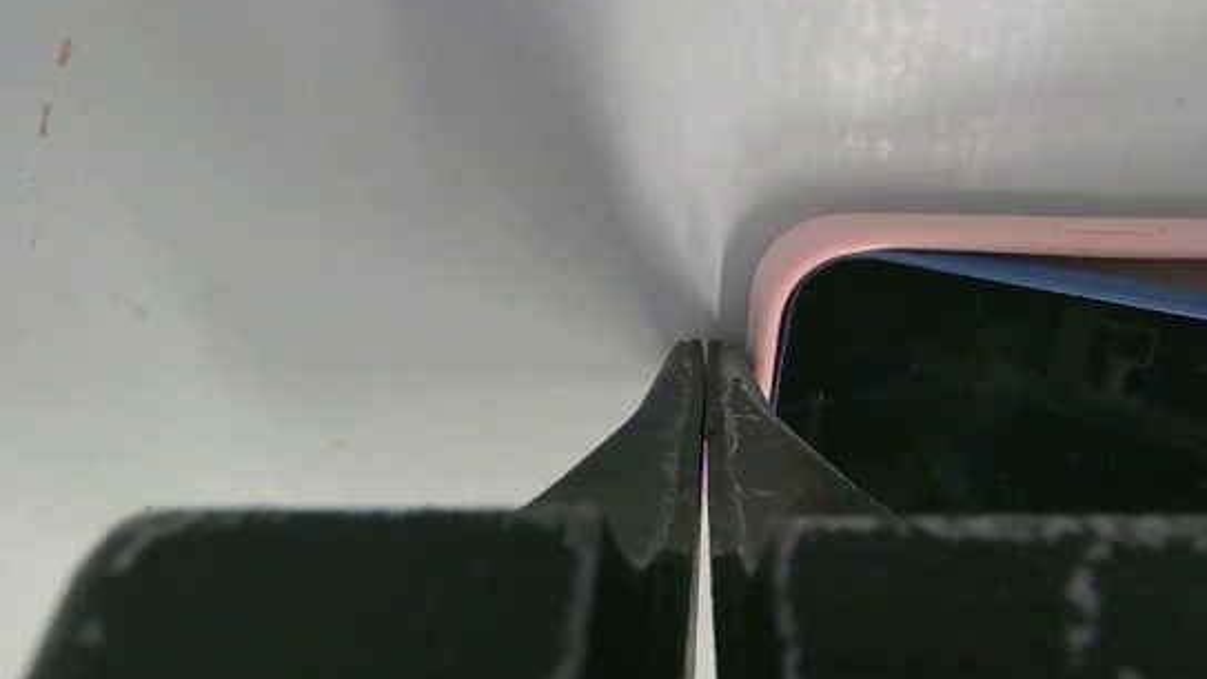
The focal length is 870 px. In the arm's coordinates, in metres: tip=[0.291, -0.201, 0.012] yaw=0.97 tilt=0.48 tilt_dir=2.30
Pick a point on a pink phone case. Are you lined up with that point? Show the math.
Pink phone case: at (822, 240)
Where the gripper would land: (699, 356)
Gap right in the image: about 0.019 m
Gap up in the image: about 0.023 m
Image right, in the arm's axes = (cos(yaw), sin(yaw)) = (cos(0.97), sin(0.97)) = (0.565, 0.825)
Image up, in the arm's axes = (-sin(yaw), cos(yaw)) = (-0.825, 0.565)
Move = gap right * image right + gap up * image up = 0.019 * (0.565, 0.825) + 0.023 * (-0.825, 0.565) = (-0.008, 0.029) m
New position = tip + move = (0.291, -0.201) + (-0.008, 0.029) = (0.283, -0.172) m
Length of the move = sqrt((-0.008)^2 + 0.029^2) = 0.030 m
Lined up (within 0.02 m)? 0.030 >= 0.02, so no
